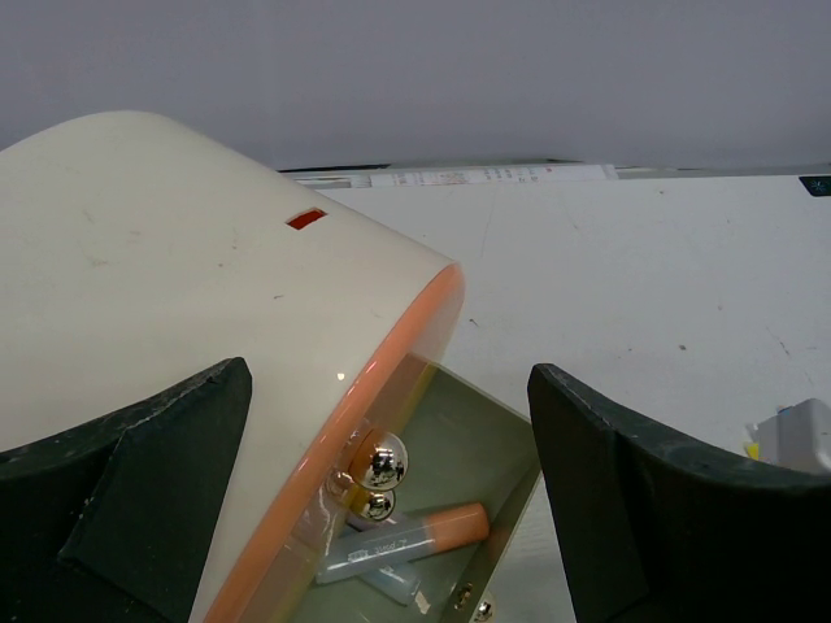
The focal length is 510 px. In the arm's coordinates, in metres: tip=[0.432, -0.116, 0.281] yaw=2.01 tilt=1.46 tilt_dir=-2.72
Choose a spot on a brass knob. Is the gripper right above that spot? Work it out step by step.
Brass knob: at (379, 464)
Spot straight below the gripper: (381, 393)
Error right in the image: about 0.003 m
Error up in the image: about -0.012 m
Image right, in the arm's axes = (cos(yaw), sin(yaw)) = (cos(2.01), sin(2.01)) = (-0.425, 0.905)
Image up, in the arm's axes = (-sin(yaw), cos(yaw)) = (-0.905, -0.425)
Move = error right * image right + error up * image up = 0.003 * (-0.425, 0.905) + (-0.012) * (-0.905, -0.425) = (0.010, 0.008) m
Goal = tip + move = (0.432, -0.116) + (0.010, 0.008) = (0.442, -0.108) m
Distance to move = sqrt(0.010^2 + 0.008^2) = 0.013 m
Lined up (within 0.02 m)? 0.013 < 0.02, so yes
